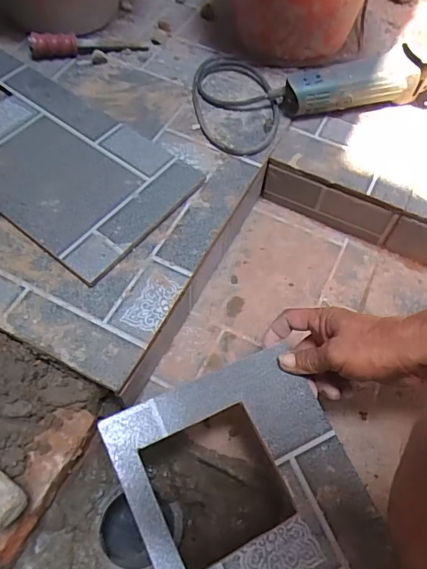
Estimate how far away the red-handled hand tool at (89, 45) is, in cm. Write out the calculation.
Edges: (28, 45), (148, 46)
True span parallel to the image plane ≈ 18.8 cm
Span in pixels = √((148 - 28)² + (46 - 45)²) = 120 px
Focal length ≈ 450 px
Depth = focal length × true span / span in pixels = 450 × 18.8 / 120 = 70.5 cm
